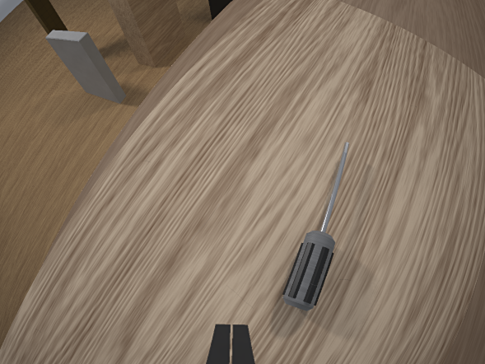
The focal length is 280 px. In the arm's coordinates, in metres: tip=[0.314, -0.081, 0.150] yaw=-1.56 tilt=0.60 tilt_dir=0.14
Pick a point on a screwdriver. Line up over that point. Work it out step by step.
Screwdriver: at (314, 258)
Where the gripper would land if lowered vertically: (241, 316)
Error right in the image ~ 0.046 m
Error up in the image ~ 0.038 m
Image right, in the arm's axes = (cos(yaw), sin(yaw)) = (cos(-1.56), sin(-1.56)) = (0.011, -1.000)
Image up, in the arm's axes = (-sin(yaw), cos(yaw)) = (1.000, 0.011)
Move = error right * image right + error up * image up = 0.046 * (0.011, -1.000) + 0.038 * (1.000, 0.011) = (0.039, -0.046) m
New position = tip + move = (0.314, -0.081) + (0.039, -0.046) = (0.353, -0.127) m
Distance to move = sqrt(0.039**2 + (-0.046)**2) = 0.060 m
Lined up already (within 0.02 m)? 0.060 >= 0.02, so no
